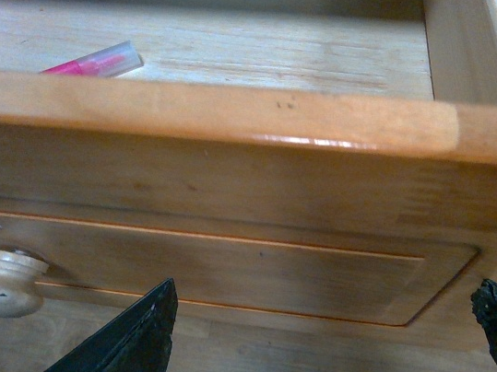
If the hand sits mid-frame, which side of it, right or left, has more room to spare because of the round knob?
right
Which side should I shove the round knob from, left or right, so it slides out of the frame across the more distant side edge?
left
